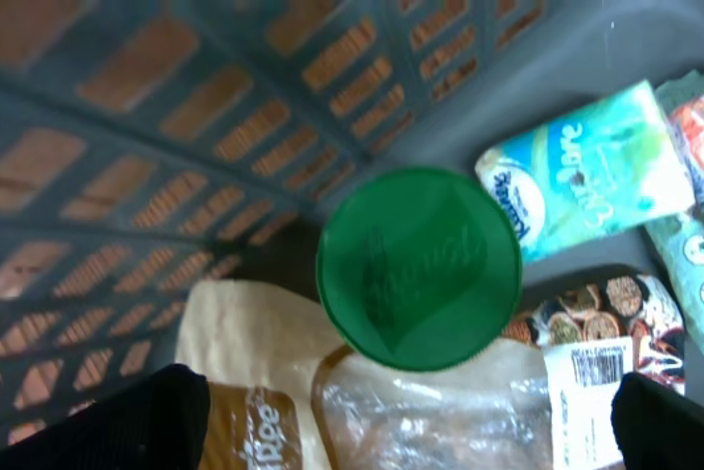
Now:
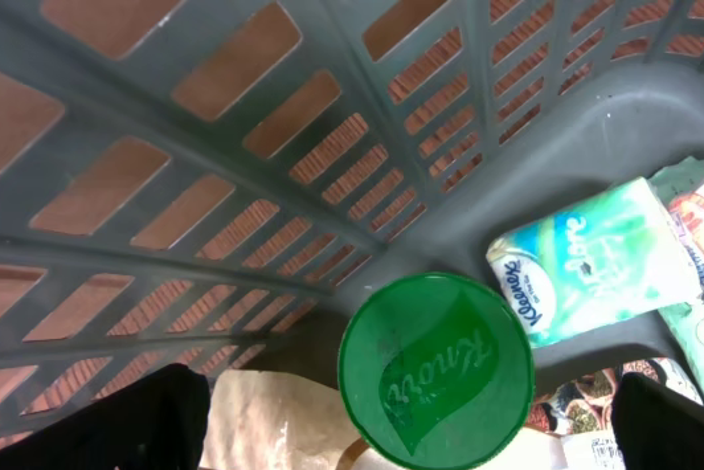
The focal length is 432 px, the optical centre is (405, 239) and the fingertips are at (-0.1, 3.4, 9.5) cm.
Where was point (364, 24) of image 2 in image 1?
out of view
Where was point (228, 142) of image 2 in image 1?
out of view
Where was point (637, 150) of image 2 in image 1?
[638, 64]
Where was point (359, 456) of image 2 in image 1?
[337, 363]
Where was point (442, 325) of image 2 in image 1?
[429, 222]
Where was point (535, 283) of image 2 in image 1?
[524, 196]
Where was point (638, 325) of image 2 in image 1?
[624, 244]
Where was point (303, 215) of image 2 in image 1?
[282, 101]
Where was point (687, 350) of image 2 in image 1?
[672, 266]
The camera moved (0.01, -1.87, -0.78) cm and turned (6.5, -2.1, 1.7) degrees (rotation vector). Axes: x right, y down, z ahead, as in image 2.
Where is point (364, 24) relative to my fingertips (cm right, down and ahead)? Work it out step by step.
Same point in image 1: out of view, so can't triangulate
Estimated depth ≈ 9.4 cm
Right of the camera = (x − centre x) × depth / focal length = (364 − 405) × 9.4 / 432 = -0.9 cm
Down from the camera = (y − centre y) × depth / focal length = (24 − 239) × 9.4 / 432 = -4.7 cm
Offset = (right, down, depth) − fingertips = (-0.9, -4.7, 9.4) − (-0.1, 3.4, 9.5) = (-0.8, -8.1, -0.1) cm
If I closed now, would that point be between the fingertips? no
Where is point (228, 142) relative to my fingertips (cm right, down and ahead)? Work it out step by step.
Same point in image 1: out of view, so can't triangulate
Estimated depth ≈ 9.6 cm
Right of the camera = (x − centre x) × depth / focal length = (228 − 405) × 9.6 / 432 = -3.9 cm
Down from the camera = (y − centre y) × depth / focal length = (142 − 239) × 9.6 / 432 = -2.2 cm
Offset = (right, down, depth) − fingertips = (-3.9, -2.2, 9.6) − (-0.1, 3.4, 9.5) = (-3.8, -5.6, 0.1) cm
If I closed now, would that point be between the fingertips? no
